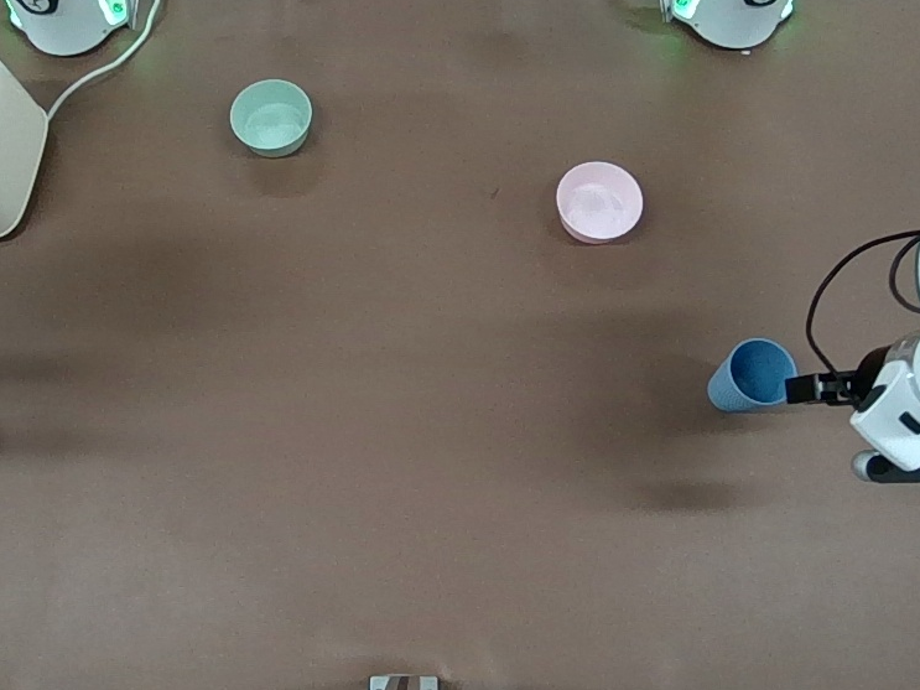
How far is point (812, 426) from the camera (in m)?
1.067
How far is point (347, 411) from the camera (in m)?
1.090
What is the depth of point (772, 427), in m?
1.067
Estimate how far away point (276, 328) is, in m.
1.139
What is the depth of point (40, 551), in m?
1.033
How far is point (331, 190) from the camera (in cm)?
120.5
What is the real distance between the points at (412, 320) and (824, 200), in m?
0.626
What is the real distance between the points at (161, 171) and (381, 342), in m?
0.429
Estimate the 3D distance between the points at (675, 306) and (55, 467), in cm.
86.1
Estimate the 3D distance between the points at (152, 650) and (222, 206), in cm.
60.4
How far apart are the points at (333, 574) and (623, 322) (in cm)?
50.7
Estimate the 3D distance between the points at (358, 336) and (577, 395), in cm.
30.7
